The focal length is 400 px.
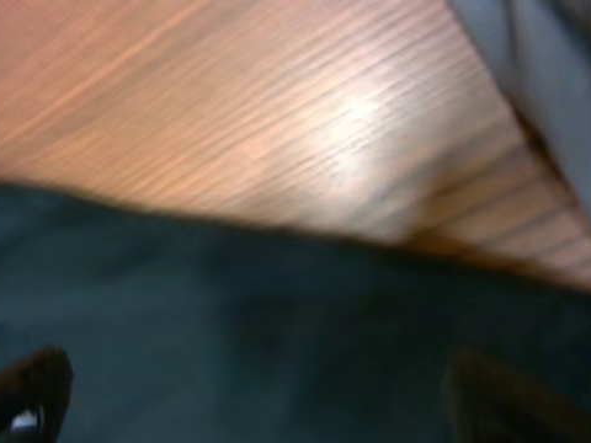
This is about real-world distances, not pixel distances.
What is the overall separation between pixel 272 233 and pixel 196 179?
39 mm

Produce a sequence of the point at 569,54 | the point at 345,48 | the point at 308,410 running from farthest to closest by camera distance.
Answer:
the point at 308,410 → the point at 345,48 → the point at 569,54

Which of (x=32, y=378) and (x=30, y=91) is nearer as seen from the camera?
(x=32, y=378)

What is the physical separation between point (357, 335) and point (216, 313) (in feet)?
0.194

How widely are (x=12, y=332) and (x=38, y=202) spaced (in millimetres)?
75

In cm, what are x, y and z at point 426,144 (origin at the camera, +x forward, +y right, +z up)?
(14.0, 4.4, 2.6)

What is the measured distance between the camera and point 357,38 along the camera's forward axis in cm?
14.0

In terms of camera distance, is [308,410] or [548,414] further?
[308,410]

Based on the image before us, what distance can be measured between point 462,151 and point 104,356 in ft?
0.592

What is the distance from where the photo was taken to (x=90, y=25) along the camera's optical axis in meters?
0.164

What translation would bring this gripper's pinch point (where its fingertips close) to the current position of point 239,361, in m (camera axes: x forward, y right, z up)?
(0.075, -0.015, -0.025)

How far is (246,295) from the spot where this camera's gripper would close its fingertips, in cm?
7.0

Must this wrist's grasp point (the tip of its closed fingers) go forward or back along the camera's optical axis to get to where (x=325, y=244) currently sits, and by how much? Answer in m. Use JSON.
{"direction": "forward", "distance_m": 0.059}

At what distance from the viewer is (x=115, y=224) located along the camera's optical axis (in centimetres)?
17.4

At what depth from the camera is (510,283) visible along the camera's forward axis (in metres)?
0.140

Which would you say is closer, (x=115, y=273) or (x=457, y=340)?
(x=457, y=340)

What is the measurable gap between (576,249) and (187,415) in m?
0.166

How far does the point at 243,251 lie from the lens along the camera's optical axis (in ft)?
0.530

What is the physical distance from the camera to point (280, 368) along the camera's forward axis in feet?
0.541

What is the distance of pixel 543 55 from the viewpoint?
0.112m

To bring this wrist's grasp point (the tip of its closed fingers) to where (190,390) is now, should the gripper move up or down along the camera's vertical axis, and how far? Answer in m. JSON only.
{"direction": "down", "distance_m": 0.043}

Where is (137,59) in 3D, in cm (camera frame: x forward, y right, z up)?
(16.1, -6.7, 6.8)

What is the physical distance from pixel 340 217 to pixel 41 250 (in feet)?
0.489

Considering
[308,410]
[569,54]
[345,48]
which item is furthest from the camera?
[308,410]

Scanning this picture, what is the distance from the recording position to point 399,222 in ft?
0.478

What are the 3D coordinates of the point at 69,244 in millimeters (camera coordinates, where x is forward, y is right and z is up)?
(183, -109, -11)

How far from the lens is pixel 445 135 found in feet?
0.454
